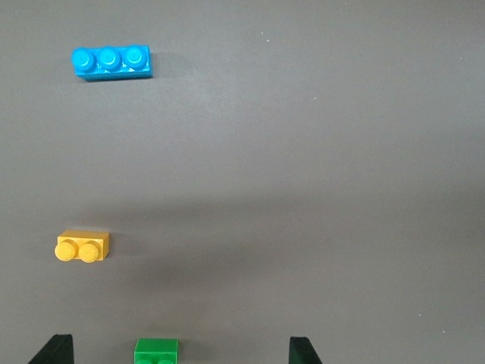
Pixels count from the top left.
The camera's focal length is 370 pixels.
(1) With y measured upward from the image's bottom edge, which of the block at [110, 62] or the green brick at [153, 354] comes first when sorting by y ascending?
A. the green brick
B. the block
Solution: A
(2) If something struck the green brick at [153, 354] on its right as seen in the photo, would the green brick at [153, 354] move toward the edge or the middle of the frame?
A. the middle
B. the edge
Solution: B
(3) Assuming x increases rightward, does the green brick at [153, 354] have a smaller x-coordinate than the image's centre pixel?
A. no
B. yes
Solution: B
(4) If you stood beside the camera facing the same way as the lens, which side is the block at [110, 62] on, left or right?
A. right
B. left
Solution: B
